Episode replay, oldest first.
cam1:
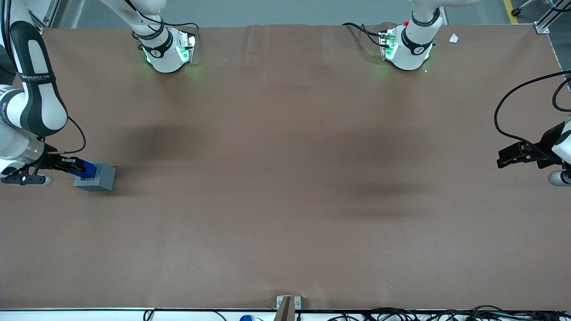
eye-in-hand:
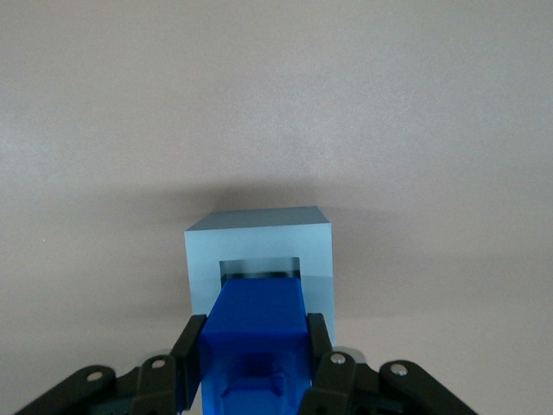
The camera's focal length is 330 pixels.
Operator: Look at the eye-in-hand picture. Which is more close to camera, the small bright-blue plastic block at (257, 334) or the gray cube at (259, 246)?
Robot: The small bright-blue plastic block.
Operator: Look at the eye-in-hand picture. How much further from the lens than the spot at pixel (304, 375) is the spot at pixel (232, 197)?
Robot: Approx. 0.148 metres.
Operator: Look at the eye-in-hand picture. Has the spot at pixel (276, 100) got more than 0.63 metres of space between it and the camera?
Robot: No.
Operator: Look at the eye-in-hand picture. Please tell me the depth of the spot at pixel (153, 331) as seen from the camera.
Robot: Approx. 0.298 metres.
